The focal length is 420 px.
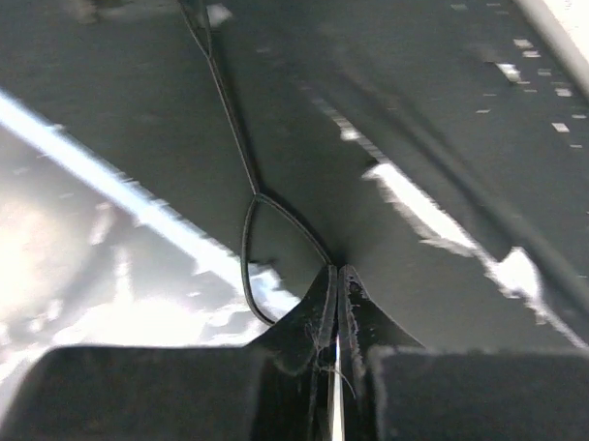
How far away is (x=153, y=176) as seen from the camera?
0.458 ft

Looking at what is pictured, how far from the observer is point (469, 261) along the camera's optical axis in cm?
15.2

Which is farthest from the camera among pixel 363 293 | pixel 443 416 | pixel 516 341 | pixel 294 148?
pixel 516 341

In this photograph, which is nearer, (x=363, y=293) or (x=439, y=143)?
(x=363, y=293)

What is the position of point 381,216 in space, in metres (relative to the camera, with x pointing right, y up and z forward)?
(0.031, 0.002, 0.145)

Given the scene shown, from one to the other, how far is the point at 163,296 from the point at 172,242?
0.070 feet

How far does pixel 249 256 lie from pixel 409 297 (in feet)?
0.203

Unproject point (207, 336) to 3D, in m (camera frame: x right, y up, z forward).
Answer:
(-0.032, -0.043, 0.160)

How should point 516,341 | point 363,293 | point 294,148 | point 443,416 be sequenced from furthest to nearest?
point 516,341
point 294,148
point 363,293
point 443,416

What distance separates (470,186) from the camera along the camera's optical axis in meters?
0.143

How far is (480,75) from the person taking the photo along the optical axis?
0.430 ft

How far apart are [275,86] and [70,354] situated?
10.9 cm

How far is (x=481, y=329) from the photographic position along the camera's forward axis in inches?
6.39

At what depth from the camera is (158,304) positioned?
0.156 metres

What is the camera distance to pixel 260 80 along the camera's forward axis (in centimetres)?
13.0

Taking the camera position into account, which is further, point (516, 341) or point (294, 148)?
point (516, 341)

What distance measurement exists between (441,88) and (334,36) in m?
0.038

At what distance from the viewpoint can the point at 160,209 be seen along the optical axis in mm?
144

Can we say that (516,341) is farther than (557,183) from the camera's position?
Yes

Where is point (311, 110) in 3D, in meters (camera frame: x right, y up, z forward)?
(0.006, 0.035, 0.133)

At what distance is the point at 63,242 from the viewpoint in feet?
0.484

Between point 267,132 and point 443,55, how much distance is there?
61 mm

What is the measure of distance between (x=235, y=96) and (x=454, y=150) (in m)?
0.074
